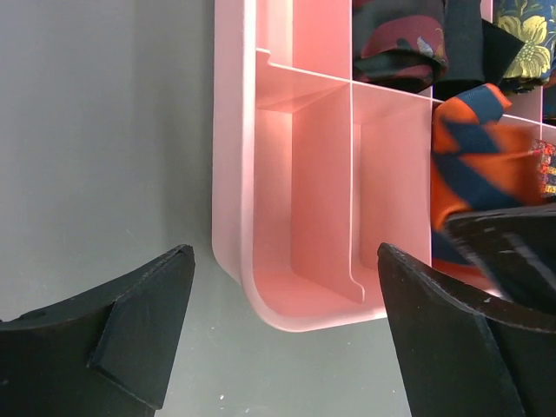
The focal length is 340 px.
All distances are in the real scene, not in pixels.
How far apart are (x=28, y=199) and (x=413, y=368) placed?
0.639 feet

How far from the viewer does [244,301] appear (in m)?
0.224

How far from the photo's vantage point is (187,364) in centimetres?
20.8

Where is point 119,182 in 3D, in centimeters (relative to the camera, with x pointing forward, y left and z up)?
(19.1, 9.2, 1.7)

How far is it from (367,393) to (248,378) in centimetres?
10.3

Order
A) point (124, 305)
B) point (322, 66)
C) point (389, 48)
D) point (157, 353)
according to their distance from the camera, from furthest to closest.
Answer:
point (322, 66)
point (389, 48)
point (157, 353)
point (124, 305)

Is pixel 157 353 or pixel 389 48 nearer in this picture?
pixel 157 353

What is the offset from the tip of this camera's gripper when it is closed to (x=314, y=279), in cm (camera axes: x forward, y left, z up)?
(5.7, -2.0, -2.1)

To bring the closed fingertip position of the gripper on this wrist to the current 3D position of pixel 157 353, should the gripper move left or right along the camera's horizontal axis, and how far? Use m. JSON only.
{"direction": "left", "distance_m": 0.041}

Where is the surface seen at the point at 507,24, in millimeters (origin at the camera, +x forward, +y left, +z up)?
(219, -151, 126)

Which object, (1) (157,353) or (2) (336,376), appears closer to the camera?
(1) (157,353)

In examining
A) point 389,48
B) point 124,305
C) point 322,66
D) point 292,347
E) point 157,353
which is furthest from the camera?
point 292,347

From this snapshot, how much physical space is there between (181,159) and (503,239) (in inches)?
7.06

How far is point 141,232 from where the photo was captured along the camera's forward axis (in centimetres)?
19.6

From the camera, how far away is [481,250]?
0.169m

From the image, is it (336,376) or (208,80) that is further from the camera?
(336,376)

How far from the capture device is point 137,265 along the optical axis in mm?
196

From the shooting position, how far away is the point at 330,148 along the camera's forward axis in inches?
7.62

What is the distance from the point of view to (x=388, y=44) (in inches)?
6.56

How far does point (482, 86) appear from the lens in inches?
7.75

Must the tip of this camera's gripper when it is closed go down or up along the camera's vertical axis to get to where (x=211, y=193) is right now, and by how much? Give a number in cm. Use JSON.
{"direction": "up", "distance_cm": 3.2}

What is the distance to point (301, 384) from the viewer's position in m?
0.241

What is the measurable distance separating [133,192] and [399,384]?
0.839 feet

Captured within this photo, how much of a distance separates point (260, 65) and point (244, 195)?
0.067 metres

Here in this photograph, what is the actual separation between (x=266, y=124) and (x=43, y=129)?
0.129 m

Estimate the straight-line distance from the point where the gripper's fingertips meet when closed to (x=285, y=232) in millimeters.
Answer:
89

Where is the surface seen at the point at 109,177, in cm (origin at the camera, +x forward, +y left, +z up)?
(18.9, 9.7, 2.0)
